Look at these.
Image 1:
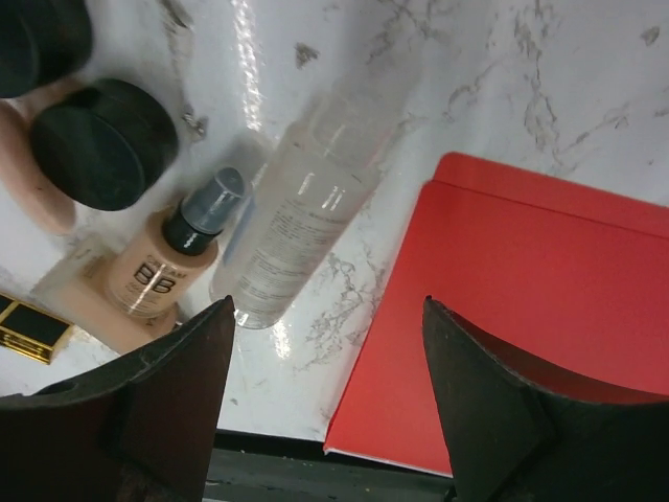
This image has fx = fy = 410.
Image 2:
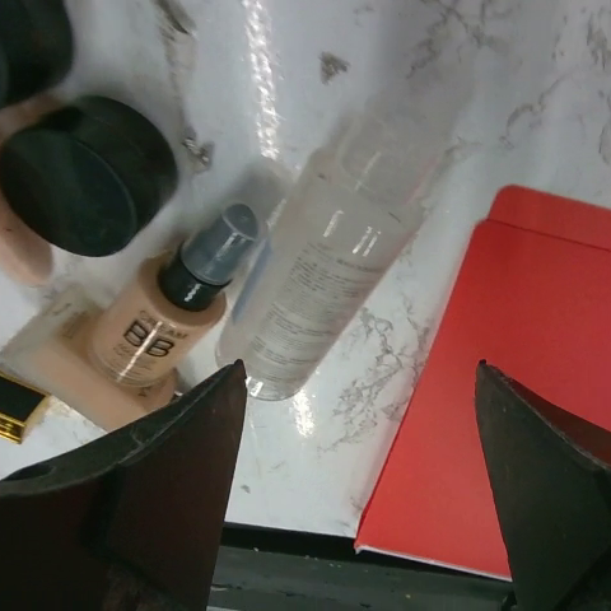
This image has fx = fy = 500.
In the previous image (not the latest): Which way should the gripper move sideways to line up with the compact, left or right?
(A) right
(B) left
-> (B) left
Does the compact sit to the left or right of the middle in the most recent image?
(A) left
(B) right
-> (A) left
